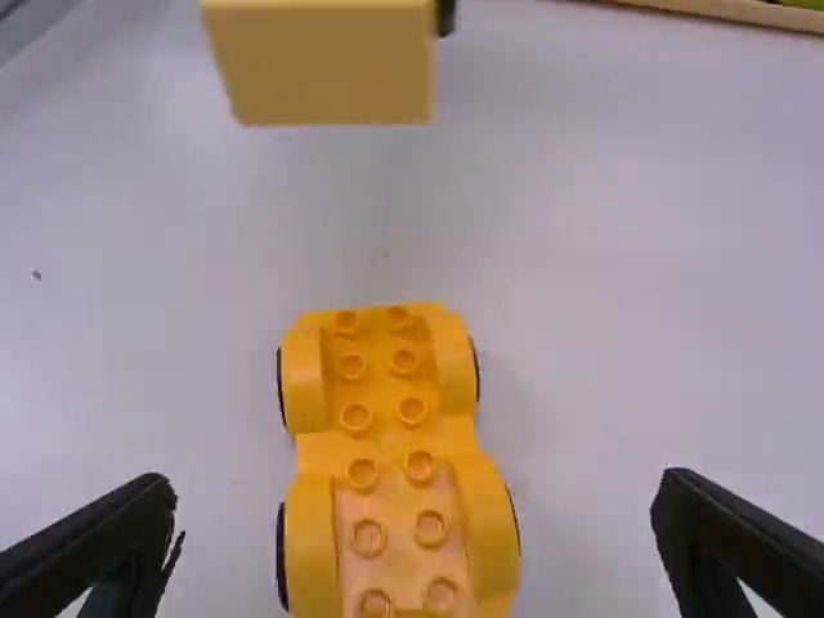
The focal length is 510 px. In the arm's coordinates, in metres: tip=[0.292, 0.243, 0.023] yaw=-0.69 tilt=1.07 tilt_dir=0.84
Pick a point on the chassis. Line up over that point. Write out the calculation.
Chassis: pixel (386, 451)
Where the gripper would land: (406, 541)
Offset right in the image ≈ -0.006 m
Offset up in the image ≈ 0.025 m
Image right, in the arm's axes = (cos(yaw), sin(yaw)) = (cos(-0.69), sin(-0.69)) = (0.771, -0.637)
Image up, in the arm's axes = (-sin(yaw), cos(yaw)) = (0.637, 0.771)
Move = offset right * image right + offset up * image up = -0.006 * (0.771, -0.637) + 0.025 * (0.637, 0.771) = (0.011, 0.023) m
New position = tip + move = (0.292, 0.243) + (0.011, 0.023) = (0.303, 0.266) m
Length of the move = sqrt(0.011^2 + 0.023^2) = 0.025 m
Lined up to begin with (within 0.02 m)? 0.025 >= 0.02, so no
